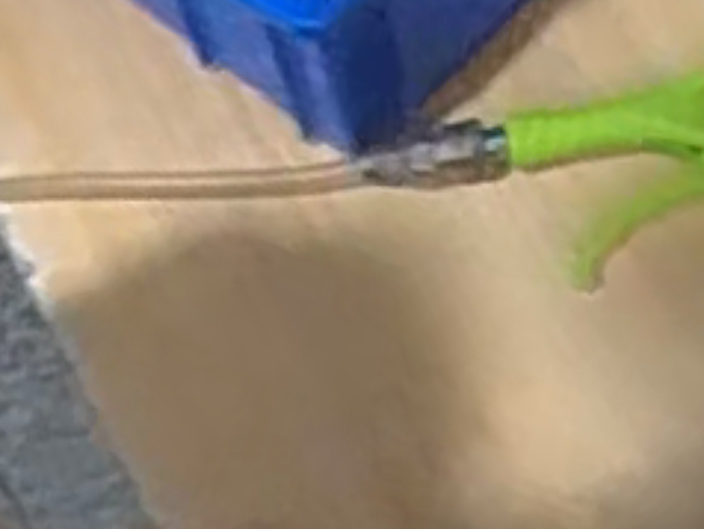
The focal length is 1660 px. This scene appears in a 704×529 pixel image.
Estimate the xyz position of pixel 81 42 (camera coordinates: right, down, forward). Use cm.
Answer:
(-11.5, -9.4, 72.5)

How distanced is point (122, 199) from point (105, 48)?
8.8 centimetres

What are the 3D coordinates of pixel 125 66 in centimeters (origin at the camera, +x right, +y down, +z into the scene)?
(-9.4, -8.2, 70.6)

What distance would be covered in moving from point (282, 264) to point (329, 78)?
0.248 ft

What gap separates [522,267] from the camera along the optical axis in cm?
61.0

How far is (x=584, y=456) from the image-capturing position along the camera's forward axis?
0.573 metres

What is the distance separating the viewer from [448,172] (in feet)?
2.054

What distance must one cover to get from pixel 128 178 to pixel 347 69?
0.350ft

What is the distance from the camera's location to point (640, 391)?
1.904 ft

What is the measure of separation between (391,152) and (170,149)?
0.094 metres

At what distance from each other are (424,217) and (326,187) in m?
0.042

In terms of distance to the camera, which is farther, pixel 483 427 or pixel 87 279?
pixel 87 279

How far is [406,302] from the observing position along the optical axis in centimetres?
61.3

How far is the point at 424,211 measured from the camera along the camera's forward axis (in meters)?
0.629

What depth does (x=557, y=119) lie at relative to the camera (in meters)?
0.619

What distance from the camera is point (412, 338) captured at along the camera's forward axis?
0.608 metres

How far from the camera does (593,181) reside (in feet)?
2.027

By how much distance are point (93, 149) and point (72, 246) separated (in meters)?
0.040

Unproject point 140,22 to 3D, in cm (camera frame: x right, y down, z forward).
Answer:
(-8.8, -10.1, 71.3)
